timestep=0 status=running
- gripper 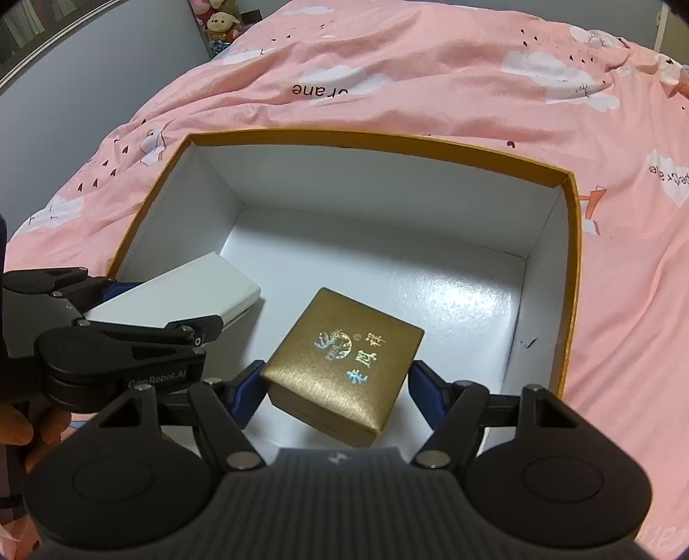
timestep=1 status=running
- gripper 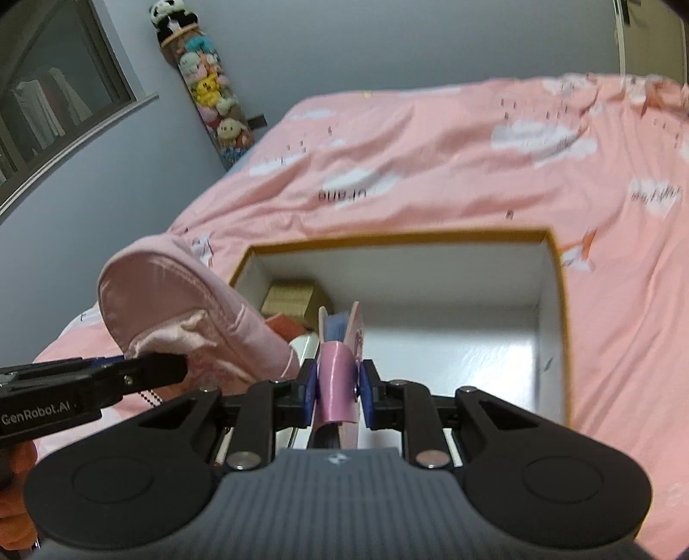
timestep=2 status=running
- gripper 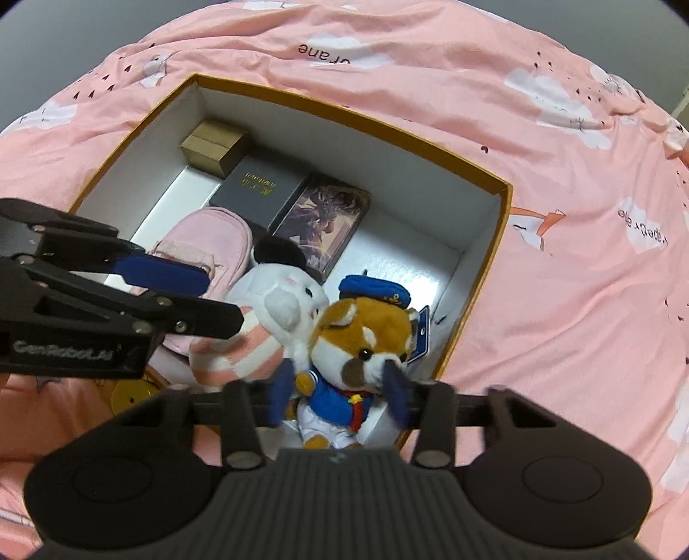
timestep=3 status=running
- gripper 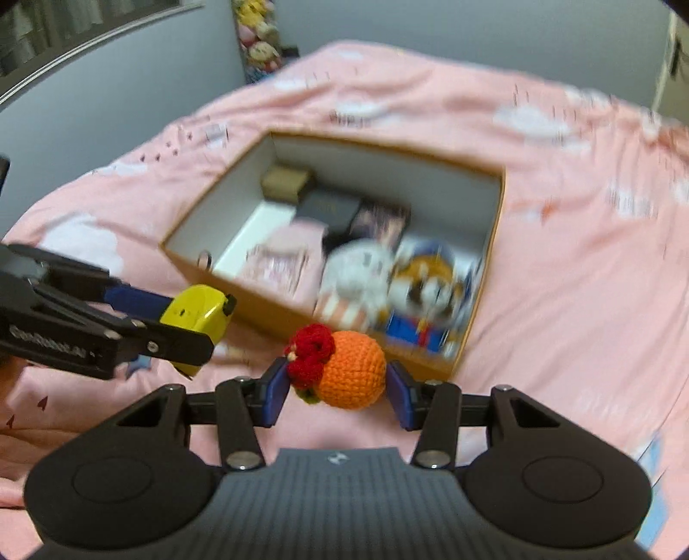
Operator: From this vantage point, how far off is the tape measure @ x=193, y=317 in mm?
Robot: 175 millimeters
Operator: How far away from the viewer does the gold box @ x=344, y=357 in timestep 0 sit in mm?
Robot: 130 millimeters
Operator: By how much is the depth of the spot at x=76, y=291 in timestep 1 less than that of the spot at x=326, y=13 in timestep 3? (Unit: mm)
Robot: 376 millimeters
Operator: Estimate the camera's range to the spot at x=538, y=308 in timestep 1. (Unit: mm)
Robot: 281 millimeters
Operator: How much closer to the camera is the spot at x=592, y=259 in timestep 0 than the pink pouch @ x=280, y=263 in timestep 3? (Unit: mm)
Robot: 123 millimeters
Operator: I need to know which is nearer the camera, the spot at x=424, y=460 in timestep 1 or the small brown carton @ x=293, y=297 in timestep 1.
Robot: the spot at x=424, y=460 in timestep 1
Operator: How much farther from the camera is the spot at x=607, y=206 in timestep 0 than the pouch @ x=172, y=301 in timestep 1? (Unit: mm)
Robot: 115 millimeters
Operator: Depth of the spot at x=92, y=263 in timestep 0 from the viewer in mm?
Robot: 257 millimeters
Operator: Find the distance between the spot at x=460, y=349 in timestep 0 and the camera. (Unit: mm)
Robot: 238 millimeters
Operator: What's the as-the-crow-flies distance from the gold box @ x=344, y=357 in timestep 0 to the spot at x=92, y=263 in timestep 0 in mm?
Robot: 288 millimeters
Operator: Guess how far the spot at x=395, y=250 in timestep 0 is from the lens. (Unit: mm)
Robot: 283 millimeters
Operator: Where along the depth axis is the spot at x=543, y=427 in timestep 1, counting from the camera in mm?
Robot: 62 millimeters
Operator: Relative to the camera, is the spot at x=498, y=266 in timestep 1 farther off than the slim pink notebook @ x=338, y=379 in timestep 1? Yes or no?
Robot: yes
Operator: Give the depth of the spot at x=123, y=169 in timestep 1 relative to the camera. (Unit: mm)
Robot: 1320 millimeters
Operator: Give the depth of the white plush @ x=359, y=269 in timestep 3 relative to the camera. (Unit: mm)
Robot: 302 millimeters
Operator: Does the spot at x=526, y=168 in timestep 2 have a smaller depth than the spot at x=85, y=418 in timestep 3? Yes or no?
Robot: no
